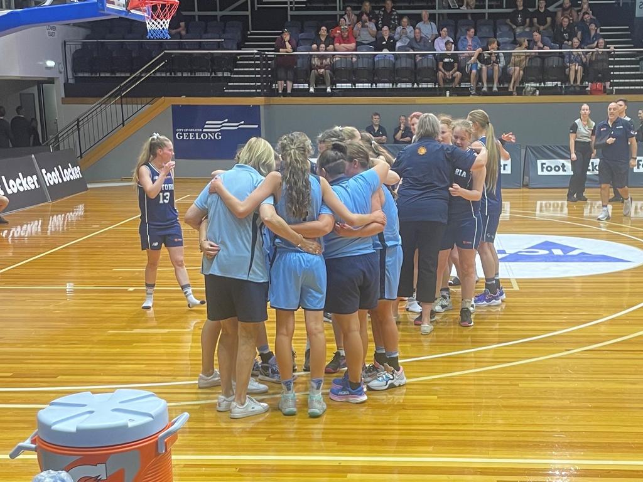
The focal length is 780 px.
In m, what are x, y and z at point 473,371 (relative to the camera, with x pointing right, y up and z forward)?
(1.11, -0.96, 5.69)

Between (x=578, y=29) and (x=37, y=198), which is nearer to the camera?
(x=37, y=198)

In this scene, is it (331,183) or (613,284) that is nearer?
(331,183)

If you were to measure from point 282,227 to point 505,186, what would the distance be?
13239 millimetres

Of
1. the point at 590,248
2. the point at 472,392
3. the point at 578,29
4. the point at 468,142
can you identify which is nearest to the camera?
the point at 472,392

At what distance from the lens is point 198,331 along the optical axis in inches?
276

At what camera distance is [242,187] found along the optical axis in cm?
459

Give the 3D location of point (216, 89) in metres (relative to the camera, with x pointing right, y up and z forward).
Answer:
(-2.68, 3.89, 19.95)

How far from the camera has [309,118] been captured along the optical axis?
19375 mm

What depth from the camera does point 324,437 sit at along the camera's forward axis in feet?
15.0

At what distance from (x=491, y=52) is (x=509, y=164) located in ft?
9.91

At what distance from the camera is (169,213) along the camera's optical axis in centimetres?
740

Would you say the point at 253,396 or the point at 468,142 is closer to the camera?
the point at 253,396

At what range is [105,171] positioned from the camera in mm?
20234

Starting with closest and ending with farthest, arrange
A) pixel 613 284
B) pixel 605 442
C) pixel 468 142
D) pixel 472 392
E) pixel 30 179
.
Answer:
pixel 605 442 < pixel 472 392 < pixel 468 142 < pixel 613 284 < pixel 30 179

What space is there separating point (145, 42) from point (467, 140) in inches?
632

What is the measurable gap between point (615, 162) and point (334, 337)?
24.7 ft

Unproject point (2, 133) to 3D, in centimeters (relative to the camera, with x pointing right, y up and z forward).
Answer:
(-763, 257, 1859)

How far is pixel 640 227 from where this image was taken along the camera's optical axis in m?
11.7

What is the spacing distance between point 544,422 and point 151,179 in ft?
13.5

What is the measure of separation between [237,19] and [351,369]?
2078 cm

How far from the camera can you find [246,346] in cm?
475

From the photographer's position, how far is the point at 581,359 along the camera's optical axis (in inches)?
234
